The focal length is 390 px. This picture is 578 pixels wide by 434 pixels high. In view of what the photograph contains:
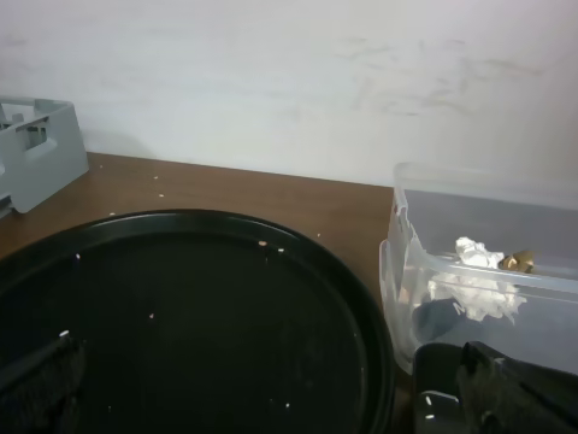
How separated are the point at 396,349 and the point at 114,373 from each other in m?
0.22

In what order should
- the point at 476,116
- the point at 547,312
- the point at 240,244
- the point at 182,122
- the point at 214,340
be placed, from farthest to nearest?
the point at 182,122, the point at 476,116, the point at 240,244, the point at 214,340, the point at 547,312

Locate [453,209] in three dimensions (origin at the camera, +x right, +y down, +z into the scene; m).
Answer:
(0.175, -0.008, 0.427)

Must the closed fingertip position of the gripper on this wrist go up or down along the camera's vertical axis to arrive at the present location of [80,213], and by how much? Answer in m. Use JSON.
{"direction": "up", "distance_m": 0.038}

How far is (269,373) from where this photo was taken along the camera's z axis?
11.76 inches

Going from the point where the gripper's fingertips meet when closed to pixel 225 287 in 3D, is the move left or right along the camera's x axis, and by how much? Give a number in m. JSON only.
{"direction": "left", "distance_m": 0.057}

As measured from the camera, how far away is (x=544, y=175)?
564 mm

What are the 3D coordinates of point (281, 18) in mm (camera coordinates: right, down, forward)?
(-11, -264, 517)

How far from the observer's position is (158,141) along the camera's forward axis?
636 mm

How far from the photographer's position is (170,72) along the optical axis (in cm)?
57.6

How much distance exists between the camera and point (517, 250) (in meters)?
0.45

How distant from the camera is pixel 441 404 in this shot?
0.936 feet

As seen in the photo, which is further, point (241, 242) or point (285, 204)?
point (285, 204)

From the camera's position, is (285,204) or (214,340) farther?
(285,204)

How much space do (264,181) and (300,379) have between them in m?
0.37

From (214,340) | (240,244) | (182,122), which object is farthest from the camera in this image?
(182,122)

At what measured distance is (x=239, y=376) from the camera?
0.29 metres

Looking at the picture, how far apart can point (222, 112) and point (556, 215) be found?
449mm

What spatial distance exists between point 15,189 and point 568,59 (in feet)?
2.28

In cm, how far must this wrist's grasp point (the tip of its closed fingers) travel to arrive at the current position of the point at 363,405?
21.9

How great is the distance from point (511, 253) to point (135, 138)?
1.860 ft

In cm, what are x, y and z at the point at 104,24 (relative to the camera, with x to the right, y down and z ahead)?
(-27.2, -28.3, 55.6)

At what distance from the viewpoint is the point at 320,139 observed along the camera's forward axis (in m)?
0.59

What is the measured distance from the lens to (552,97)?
514mm

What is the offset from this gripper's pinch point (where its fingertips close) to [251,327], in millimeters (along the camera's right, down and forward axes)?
(-28, 61, 243)

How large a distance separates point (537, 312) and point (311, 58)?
1.355 feet

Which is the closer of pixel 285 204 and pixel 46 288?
pixel 46 288
